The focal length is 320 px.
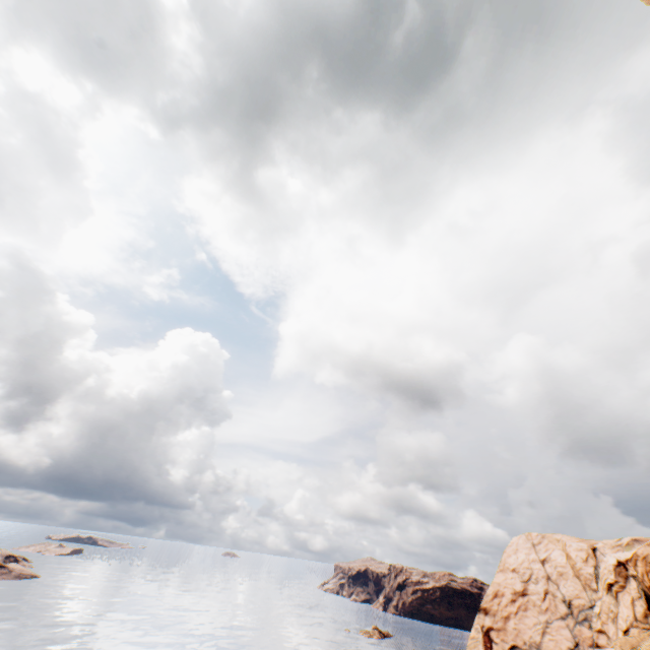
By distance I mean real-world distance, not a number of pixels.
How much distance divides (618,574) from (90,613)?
4180 inches

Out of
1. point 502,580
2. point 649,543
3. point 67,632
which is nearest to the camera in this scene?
point 649,543

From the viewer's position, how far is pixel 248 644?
6744 centimetres

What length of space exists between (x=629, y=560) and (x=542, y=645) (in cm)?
3085

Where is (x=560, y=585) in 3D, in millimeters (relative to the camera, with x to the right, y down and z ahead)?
(51183, 56711, 70750)

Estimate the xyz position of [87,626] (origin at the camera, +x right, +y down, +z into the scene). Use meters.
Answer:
(-47.43, 60.23, 65.00)

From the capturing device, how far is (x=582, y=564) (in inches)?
2694

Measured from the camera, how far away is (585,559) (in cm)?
6862

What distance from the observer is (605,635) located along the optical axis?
2067 inches

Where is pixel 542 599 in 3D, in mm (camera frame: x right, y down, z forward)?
(47969, 60493, 71562)

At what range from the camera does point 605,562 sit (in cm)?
5903

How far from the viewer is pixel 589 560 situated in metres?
67.9

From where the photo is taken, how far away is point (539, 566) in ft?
251

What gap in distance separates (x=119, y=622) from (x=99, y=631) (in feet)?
27.9

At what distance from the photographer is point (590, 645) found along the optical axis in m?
60.7

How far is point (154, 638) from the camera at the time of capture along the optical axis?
208 feet

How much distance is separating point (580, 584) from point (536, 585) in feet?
33.1

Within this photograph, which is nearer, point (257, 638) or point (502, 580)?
point (257, 638)

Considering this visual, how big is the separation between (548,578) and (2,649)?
103 metres

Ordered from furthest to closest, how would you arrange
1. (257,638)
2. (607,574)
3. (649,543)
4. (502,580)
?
(502,580) → (257,638) → (607,574) → (649,543)

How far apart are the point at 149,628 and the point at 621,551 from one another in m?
97.2

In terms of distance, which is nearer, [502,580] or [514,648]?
[514,648]
